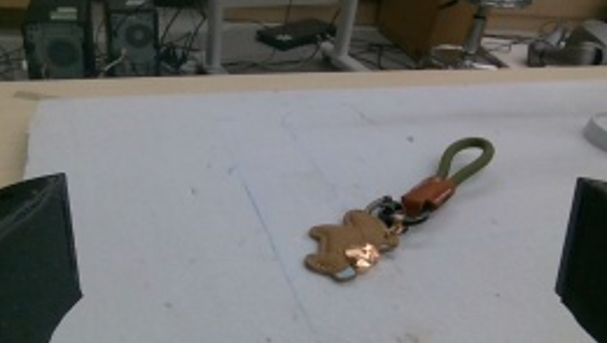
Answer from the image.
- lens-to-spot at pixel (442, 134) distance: 16.4 inches
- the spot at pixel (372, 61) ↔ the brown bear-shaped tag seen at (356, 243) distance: 82.4 inches
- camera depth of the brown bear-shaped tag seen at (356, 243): 11.0 inches
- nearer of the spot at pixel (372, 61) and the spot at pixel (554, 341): The spot at pixel (554, 341)
